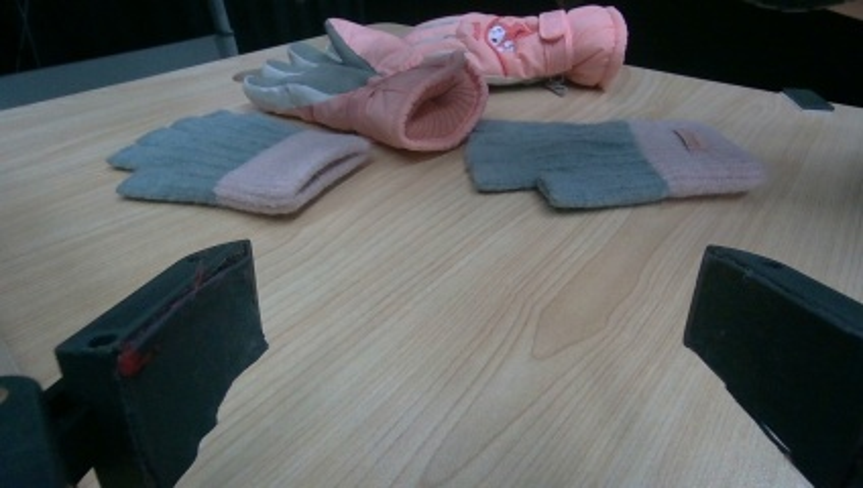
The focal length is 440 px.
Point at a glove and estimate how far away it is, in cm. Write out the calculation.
Location: (615, 163)
Endpoints: (467, 164), (760, 164)
Size in the image = 760 − 467 = 293 px
Real size ≈ 16.0 cm
Distance from the camera = focal length × real size ÷ size in the image = 440 × 16.0 ÷ 293 = 24.0 cm
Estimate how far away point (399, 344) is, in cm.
16.5
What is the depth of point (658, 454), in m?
0.130
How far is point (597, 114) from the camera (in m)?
0.340
